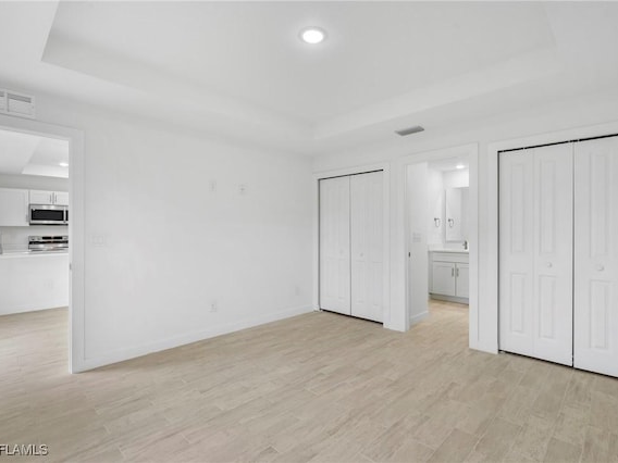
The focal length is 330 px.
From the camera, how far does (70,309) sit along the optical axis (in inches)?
129

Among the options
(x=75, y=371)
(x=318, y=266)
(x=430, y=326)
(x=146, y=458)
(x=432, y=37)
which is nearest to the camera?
(x=146, y=458)

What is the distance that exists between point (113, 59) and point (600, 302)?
4784 mm

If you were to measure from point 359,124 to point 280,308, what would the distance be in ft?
9.49

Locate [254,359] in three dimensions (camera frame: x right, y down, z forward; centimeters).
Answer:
(-57, 134, 351)

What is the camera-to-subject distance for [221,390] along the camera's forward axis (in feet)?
9.31

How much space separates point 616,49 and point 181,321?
184 inches

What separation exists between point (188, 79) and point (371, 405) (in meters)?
3.29

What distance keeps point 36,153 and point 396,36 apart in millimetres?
6029

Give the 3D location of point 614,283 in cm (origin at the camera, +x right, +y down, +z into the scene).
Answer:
(274, 46, 288)

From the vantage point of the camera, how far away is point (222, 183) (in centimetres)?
441

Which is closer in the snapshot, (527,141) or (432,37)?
(432,37)

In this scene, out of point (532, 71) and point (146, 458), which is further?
point (532, 71)

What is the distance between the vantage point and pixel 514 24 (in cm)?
226

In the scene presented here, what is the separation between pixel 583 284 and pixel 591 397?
1009 millimetres

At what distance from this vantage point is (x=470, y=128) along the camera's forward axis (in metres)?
3.71

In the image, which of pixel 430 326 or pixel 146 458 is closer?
pixel 146 458

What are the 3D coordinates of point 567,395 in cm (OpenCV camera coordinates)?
(210, 133, 262)

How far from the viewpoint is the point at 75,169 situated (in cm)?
328

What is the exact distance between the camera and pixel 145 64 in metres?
2.94

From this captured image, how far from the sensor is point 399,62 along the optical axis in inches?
111

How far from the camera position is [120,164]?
3563mm

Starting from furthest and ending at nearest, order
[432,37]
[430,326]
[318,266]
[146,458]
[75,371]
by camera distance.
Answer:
[318,266] > [430,326] > [75,371] > [432,37] > [146,458]
